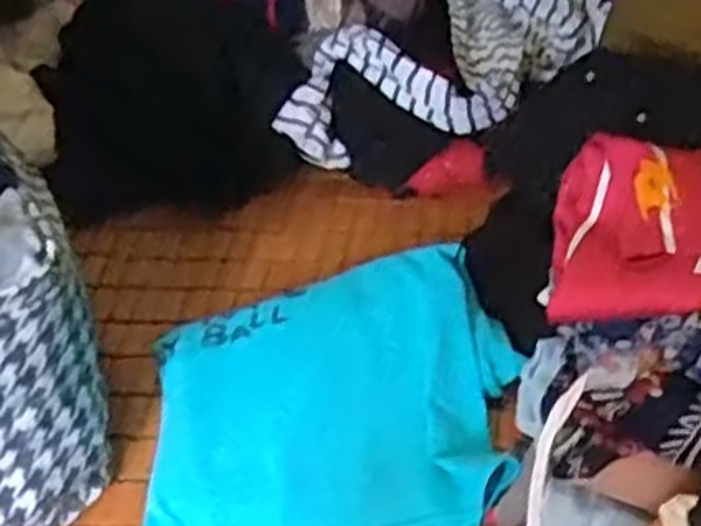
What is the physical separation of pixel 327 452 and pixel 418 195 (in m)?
0.28

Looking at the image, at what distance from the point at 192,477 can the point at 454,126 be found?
355 mm

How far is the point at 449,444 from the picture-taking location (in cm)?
67.8

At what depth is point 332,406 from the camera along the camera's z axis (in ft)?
2.33

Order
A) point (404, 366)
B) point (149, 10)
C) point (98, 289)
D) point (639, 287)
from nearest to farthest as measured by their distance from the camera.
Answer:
point (639, 287) → point (404, 366) → point (98, 289) → point (149, 10)

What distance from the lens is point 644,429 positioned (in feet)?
1.81

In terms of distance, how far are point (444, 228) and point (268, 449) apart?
0.26 metres

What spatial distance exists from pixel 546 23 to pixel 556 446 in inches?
19.95

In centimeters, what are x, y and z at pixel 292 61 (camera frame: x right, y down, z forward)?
(-4.8, -18.1, 96.0)

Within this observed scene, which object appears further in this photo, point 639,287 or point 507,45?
point 507,45

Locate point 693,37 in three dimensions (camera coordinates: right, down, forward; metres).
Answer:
(0.288, -0.191, 0.837)

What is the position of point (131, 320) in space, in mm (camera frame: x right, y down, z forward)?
(-165, 46, 835)

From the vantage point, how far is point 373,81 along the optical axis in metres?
0.88

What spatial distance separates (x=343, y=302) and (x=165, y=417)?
146 millimetres

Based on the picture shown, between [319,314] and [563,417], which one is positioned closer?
[563,417]

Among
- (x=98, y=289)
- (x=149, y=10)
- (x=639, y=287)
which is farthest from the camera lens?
(x=149, y=10)

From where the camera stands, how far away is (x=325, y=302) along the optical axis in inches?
29.38

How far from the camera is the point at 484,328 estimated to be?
2.372 ft

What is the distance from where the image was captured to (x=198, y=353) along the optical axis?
753 mm

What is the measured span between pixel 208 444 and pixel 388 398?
0.401ft

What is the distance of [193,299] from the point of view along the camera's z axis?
84.5 centimetres

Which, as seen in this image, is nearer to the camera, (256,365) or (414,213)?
(256,365)

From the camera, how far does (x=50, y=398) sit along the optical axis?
2.126 ft
